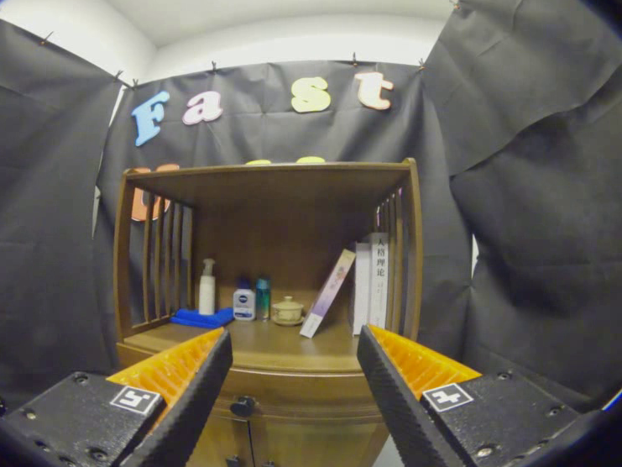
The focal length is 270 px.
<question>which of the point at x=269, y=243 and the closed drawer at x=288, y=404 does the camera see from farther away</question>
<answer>point at x=269, y=243</answer>
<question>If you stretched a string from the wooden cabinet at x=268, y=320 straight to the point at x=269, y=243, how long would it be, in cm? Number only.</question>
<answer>24.8</answer>
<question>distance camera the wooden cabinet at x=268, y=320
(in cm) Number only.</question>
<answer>71.1</answer>
